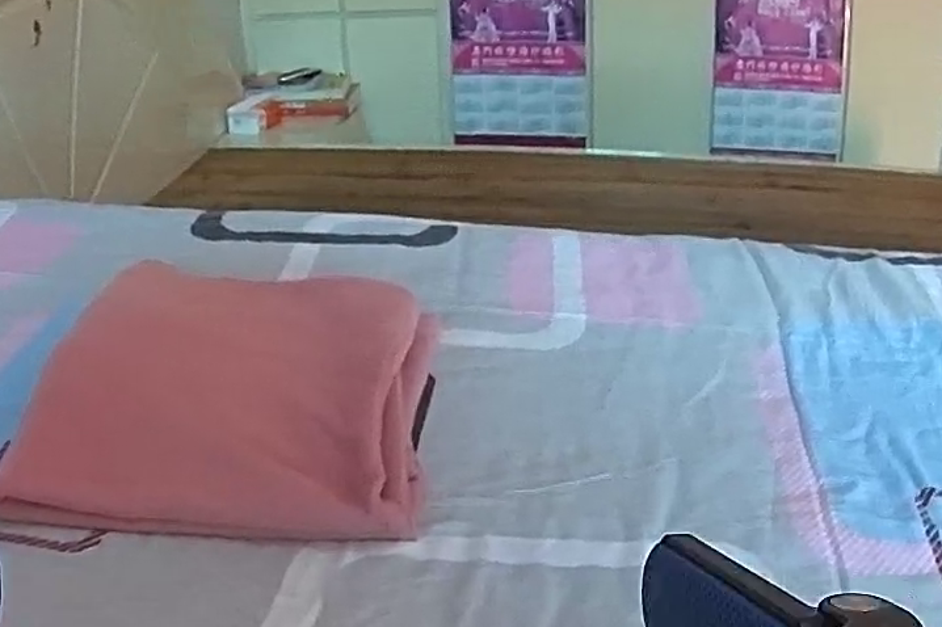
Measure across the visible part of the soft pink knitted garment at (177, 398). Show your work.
Real size ≈ 23.3 cm
Opposite edges: (36, 388), (413, 417)
Size in the image = √((413 − 36)² + (417 − 388)²) = 378 px
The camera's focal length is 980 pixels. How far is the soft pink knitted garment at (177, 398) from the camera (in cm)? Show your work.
Distance from the camera = focal length × real size ÷ size in the image = 980 × 23.3 ÷ 378 = 60.4 cm
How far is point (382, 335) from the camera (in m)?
0.644
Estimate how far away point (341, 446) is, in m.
0.552
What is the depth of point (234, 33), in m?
2.760
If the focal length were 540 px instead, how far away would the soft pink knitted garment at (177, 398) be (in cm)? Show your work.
Distance from the camera = focal length × real size ÷ size in the image = 540 × 23.3 ÷ 378 = 33.3 cm
